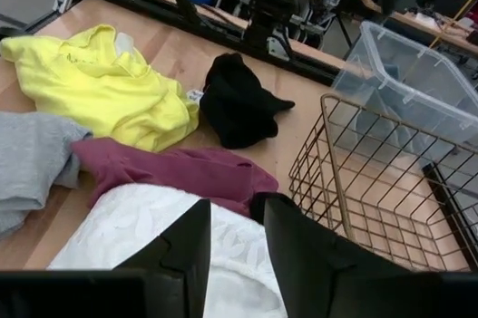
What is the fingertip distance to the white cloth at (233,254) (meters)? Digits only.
0.143
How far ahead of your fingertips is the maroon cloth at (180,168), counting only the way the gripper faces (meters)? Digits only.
0.186
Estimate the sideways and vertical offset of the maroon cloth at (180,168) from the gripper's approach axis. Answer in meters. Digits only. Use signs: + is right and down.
(-0.041, 0.059)
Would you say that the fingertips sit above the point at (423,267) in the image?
yes
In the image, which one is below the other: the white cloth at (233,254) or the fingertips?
the white cloth at (233,254)
